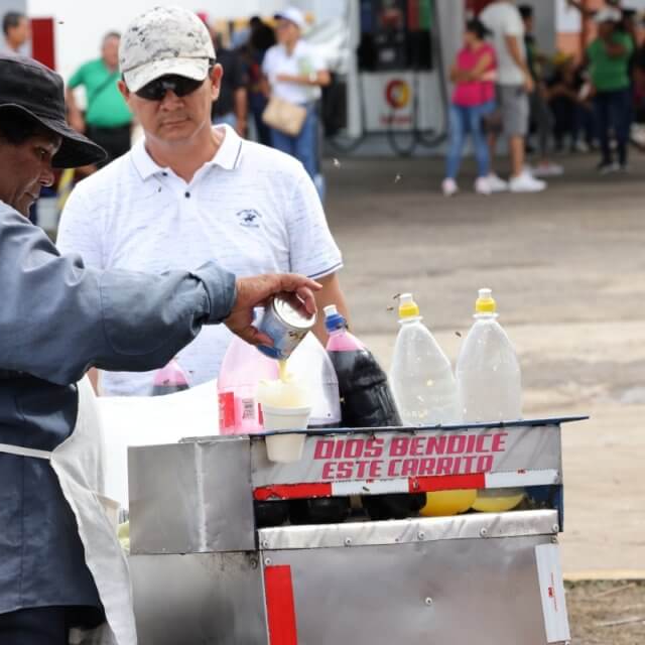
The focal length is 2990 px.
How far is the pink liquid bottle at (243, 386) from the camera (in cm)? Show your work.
Opposite edges: (247, 342), (221, 434)
Physical size ~ 19.6 cm
Size in pixels = sqrt((247 - 221)**2 + (434 - 342)**2) = 96 px
Distance = focal length * physical size / size in pixels = 2990 * 19.6 / 96 = 610.5 cm
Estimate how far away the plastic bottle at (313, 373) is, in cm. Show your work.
Opposite edges: (302, 340), (334, 425)
Physical size ~ 18.7 cm
Size in pixels = sqrt((334 - 302)**2 + (425 - 340)**2) = 91 px
Distance = focal length * physical size / size in pixels = 2990 * 18.7 / 91 = 614.4 cm
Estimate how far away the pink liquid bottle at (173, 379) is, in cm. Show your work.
Opposite edges: (150, 394), (189, 384)
Physical size ~ 9.8 cm
Size in pixels = sqrt((189 - 150)**2 + (394 - 384)**2) = 40 px
Distance = focal length * physical size / size in pixels = 2990 * 9.8 / 40 = 732.6 cm
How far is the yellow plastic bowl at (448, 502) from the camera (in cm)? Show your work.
Opposite edges: (420, 515), (477, 489)
Physical size ~ 11.8 cm
Size in pixels = sqrt((477 - 420)**2 + (515 - 489)**2) = 63 px
Distance = focal length * physical size / size in pixels = 2990 * 11.8 / 63 = 560.0 cm
